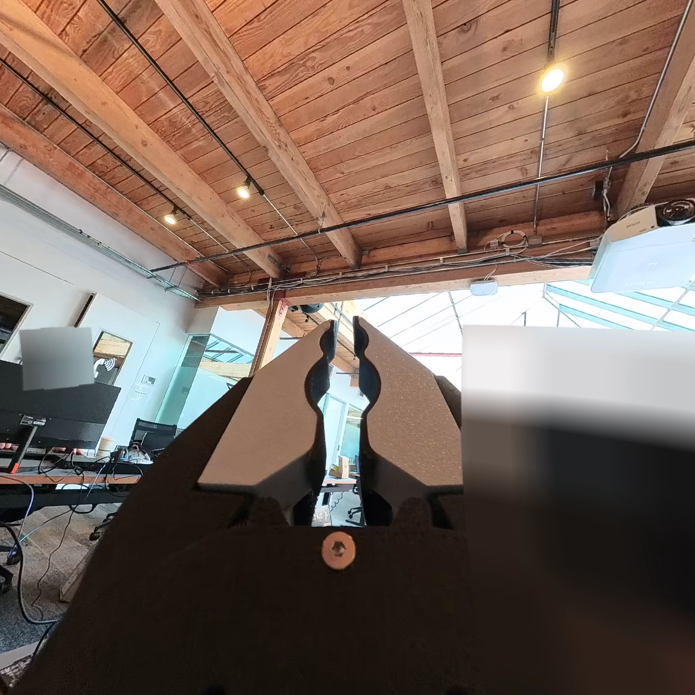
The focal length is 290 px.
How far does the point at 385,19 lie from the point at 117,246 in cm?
417.1

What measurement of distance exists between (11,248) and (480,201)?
4.97 m

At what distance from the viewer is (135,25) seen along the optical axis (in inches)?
77.15

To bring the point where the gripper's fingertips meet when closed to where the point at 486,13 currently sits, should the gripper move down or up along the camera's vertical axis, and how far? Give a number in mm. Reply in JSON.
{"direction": "up", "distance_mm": 1823}

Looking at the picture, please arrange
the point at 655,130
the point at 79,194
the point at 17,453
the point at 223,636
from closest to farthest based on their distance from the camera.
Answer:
the point at 223,636 < the point at 17,453 < the point at 655,130 < the point at 79,194

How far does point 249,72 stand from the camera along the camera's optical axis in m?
2.08

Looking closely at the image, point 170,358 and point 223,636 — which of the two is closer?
point 223,636

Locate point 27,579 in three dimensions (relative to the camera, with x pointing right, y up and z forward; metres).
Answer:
(-1.935, -1.403, 1.762)

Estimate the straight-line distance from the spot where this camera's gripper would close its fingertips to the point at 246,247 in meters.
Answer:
3.52

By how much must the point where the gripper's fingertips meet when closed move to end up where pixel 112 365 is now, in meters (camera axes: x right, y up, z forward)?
(-3.227, -0.265, 3.851)

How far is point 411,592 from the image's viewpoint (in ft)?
0.15

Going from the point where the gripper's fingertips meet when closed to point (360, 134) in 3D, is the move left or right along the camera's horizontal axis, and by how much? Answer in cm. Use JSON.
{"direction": "right", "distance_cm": 10.4}

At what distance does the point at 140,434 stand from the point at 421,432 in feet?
12.22

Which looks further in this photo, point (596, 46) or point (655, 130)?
point (655, 130)

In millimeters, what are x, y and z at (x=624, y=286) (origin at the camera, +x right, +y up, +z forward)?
(2060, 453, 2168)

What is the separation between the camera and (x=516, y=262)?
2.75m

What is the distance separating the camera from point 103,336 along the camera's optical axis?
3892mm

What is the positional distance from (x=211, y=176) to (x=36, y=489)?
2977mm

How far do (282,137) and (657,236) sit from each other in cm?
267.0

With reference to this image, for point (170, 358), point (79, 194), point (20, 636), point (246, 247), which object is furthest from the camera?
point (170, 358)

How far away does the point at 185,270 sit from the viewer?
476.1cm

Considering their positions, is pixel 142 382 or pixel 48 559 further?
pixel 142 382

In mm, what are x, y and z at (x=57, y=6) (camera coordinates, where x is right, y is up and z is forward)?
(-1939, 2280, 1949)

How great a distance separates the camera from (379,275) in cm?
342.6

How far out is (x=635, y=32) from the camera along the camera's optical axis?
1569 mm

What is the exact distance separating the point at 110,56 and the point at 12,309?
2.81 metres

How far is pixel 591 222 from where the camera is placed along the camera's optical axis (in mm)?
2562
